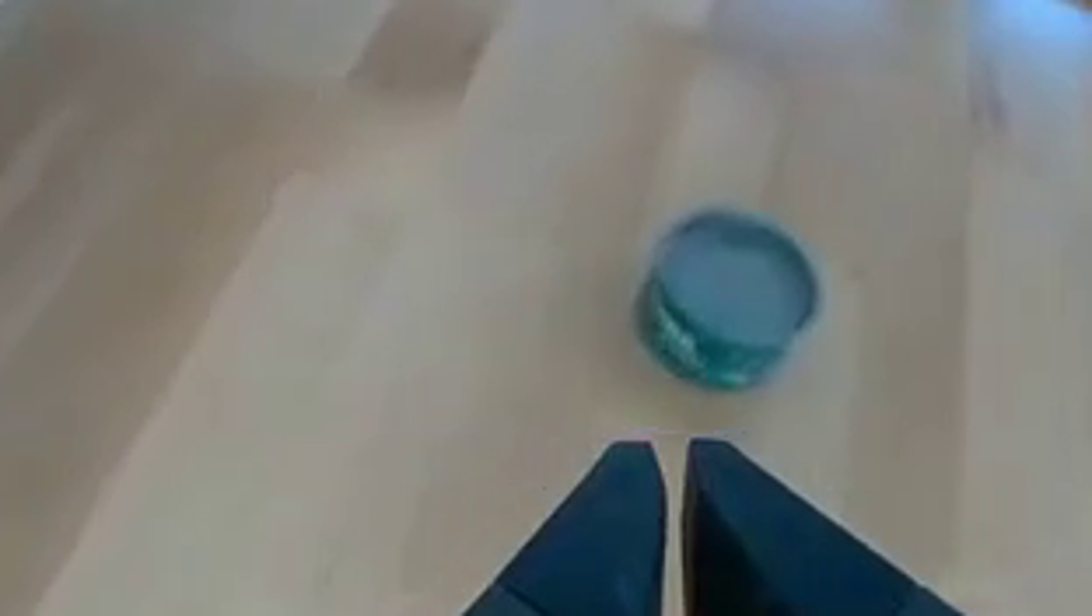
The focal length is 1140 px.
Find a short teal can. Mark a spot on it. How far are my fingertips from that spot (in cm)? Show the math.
Where the fingertips would meet: pixel (660, 490), depth ≈ 11.0 cm
Short teal can: pixel (729, 299), depth ≈ 42.6 cm
Forward = object depth − fingertip depth = 42.6 − 11.0 = 31.6 cm
Right of the fingertips ≈ 5.5 cm
Down from the fingertips ≈ -1.6 cm
Total distance = √(forward² + right² + down²) = √(31.6² + 5.5² + (-1.6)²) = 32.1 cm
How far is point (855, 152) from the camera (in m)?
0.53
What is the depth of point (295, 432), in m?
0.38
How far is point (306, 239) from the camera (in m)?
0.43
